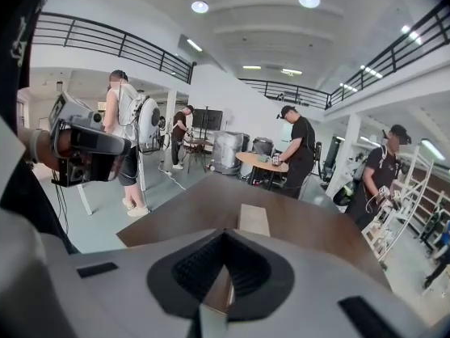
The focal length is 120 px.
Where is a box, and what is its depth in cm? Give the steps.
Position in the image: (254, 219)
Edges: (239, 216), (268, 222)
Apparent size = √((268 − 239)² + (222 − 216)²) = 30 px
Real size ≈ 12.3 cm
Depth = focal length × real size / apparent size = 120 × 12.3 / 30 = 49.2 cm
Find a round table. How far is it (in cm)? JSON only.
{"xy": [267, 166], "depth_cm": 169.7}
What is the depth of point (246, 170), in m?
2.808
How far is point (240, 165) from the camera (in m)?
3.068
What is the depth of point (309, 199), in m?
2.570
